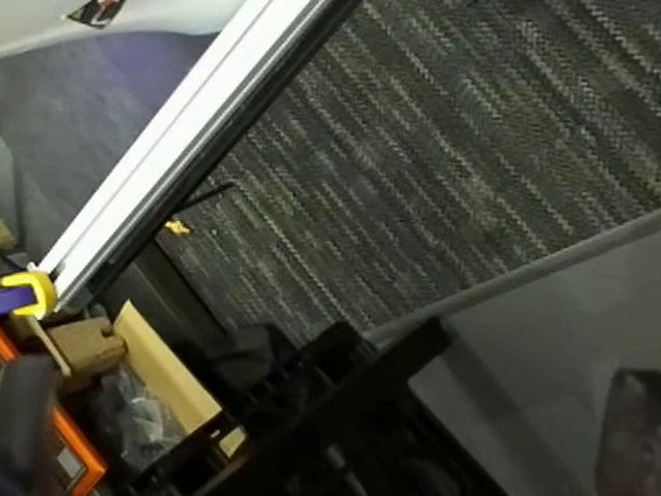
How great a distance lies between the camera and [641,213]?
140.2 cm

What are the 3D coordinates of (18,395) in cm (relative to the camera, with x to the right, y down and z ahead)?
(-4.3, 2.0, 13.3)

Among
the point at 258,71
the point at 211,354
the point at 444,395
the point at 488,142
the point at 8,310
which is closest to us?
the point at 258,71

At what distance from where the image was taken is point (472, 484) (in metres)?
1.65

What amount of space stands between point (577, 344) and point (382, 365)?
0.27 metres

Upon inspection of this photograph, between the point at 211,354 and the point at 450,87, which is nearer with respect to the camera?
the point at 450,87

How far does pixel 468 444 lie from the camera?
1.67 metres

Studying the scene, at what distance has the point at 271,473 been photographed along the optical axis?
1.42 m

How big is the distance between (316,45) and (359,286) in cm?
119.6

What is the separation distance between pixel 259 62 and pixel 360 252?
3.856 feet

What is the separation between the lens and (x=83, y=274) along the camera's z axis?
0.64 m

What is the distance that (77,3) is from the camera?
417 mm

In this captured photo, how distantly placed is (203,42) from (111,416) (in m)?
1.40

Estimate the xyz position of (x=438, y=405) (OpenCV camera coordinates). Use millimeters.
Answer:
(169, 257, 1671)

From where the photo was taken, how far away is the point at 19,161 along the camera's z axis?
0.69m

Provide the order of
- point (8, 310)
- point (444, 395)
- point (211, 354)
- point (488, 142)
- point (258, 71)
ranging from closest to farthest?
point (258, 71) < point (8, 310) < point (488, 142) < point (444, 395) < point (211, 354)

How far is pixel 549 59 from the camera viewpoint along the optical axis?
1385 millimetres

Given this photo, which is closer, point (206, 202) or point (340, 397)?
point (340, 397)

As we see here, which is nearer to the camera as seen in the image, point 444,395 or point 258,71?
point 258,71

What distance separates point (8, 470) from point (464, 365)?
1.53m

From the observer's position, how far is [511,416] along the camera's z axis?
1610mm

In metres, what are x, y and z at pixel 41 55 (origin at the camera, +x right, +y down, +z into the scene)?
(-0.186, -0.126, 0.632)

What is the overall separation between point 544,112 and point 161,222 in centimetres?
89.2
